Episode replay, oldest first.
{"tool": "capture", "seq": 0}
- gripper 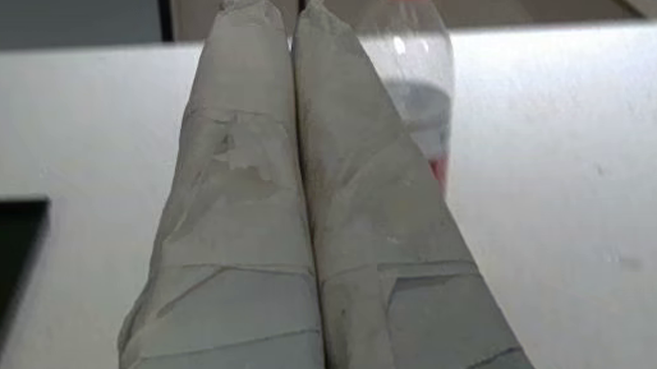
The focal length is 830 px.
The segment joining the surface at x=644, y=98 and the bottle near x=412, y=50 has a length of 37.1cm.
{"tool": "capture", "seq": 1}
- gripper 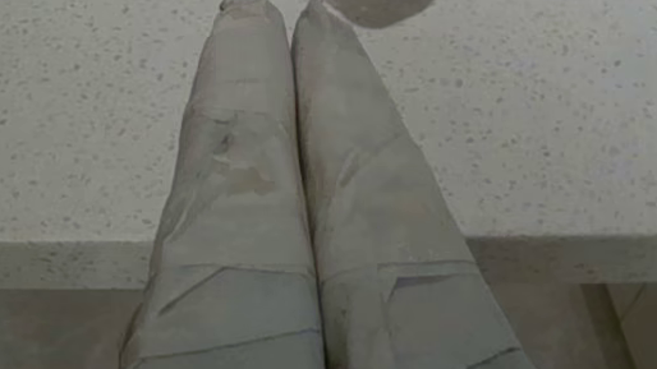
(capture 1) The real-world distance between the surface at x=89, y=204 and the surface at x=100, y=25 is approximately 11.3cm.
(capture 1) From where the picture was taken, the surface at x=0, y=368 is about 113.8cm away.
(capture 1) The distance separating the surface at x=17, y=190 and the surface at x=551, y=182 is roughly 22.9cm.
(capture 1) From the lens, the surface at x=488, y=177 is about 36.9cm away.
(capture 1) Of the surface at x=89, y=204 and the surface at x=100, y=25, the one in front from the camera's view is the surface at x=89, y=204.
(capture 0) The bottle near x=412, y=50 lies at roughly 45.7cm from the camera.
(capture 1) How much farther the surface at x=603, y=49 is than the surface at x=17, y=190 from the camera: 8.3cm.
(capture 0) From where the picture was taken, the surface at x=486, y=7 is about 166.5cm away.
